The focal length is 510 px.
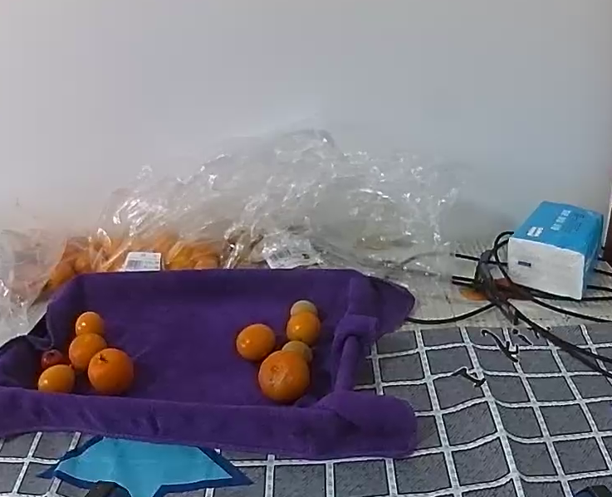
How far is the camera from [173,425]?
35.9 centimetres

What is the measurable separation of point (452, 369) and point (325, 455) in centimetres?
13.7

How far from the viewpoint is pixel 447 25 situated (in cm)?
56.9

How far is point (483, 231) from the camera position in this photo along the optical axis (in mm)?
670

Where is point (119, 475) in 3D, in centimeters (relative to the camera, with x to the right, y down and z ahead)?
(-14.6, 16.5, 34.2)

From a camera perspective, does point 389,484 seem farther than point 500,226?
No

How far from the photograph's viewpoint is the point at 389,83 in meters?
0.60

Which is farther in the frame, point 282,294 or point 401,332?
point 282,294

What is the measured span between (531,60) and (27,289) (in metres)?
0.67

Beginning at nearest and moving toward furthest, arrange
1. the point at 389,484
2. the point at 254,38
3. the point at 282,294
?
the point at 389,484 → the point at 282,294 → the point at 254,38

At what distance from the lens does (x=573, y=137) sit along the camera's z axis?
608 millimetres

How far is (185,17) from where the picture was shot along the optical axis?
58.3cm

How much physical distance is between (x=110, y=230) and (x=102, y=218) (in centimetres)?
1.8

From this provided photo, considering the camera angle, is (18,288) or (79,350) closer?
(79,350)

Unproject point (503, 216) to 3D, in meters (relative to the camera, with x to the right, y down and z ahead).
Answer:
(0.266, -0.049, 0.661)

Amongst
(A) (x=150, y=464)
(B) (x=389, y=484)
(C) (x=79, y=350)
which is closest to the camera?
(B) (x=389, y=484)

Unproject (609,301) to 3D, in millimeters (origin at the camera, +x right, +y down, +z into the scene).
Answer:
(336, 48, 498)

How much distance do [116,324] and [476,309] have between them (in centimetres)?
37.9

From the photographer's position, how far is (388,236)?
23.34 inches

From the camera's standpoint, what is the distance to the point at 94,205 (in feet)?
2.25

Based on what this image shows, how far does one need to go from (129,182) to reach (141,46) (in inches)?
7.05

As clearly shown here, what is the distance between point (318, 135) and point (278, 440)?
0.40m

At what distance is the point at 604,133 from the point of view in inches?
23.62
